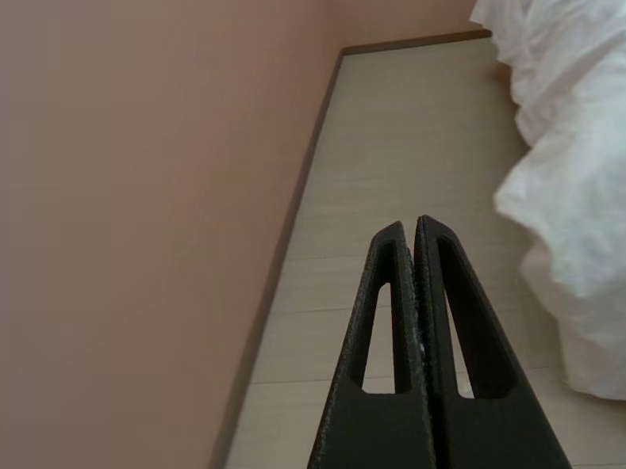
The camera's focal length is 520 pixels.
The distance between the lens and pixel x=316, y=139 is 74.7 in.
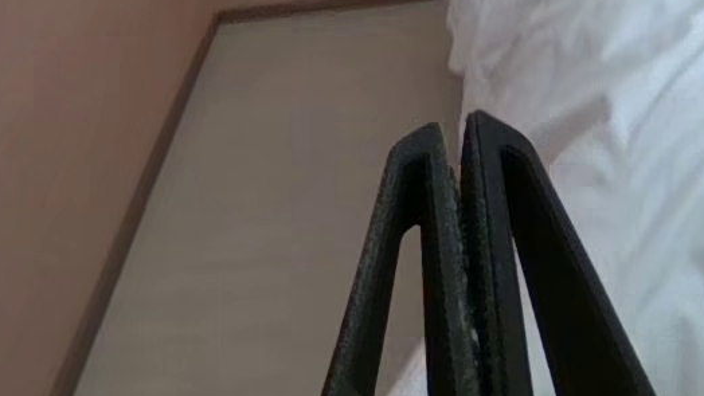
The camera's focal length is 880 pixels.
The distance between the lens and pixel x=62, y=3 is 55.8 in.
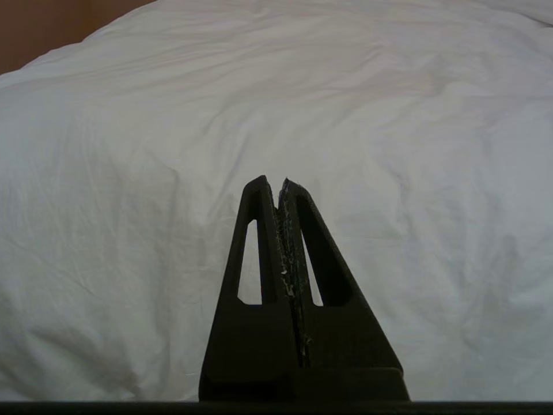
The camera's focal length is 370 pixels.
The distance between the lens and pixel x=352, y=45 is 29.8 in.
